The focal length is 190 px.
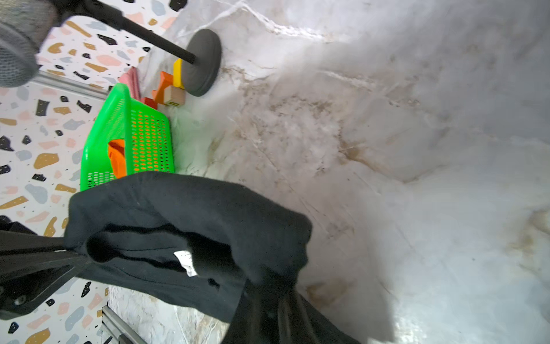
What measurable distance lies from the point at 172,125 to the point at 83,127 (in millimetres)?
531

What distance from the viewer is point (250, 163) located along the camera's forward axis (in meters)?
0.281

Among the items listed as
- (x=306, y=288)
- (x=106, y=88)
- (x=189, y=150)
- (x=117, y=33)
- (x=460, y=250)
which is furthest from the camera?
(x=106, y=88)

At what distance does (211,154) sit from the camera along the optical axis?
33.8 cm

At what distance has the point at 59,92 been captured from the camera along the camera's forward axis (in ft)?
2.112

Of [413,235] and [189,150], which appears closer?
[413,235]

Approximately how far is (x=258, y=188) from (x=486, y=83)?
0.232m

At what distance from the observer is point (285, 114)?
9.77 inches

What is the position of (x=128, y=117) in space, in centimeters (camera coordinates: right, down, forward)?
(-26.1, -9.0, 33.6)

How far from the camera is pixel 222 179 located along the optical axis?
317mm

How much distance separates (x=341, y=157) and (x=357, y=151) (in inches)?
0.66

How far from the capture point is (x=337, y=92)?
0.209m

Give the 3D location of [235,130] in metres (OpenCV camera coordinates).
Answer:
(-0.063, -0.061, 0.304)

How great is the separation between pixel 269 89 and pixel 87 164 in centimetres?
59.1

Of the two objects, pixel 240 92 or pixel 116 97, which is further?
pixel 116 97

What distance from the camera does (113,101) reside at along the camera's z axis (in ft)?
1.327

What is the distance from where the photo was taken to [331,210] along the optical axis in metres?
0.208

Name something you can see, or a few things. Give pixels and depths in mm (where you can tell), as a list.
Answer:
- orange t-shirt (117, 157): 508 mm
- cloth (192, 226)
- green basket (123, 118)
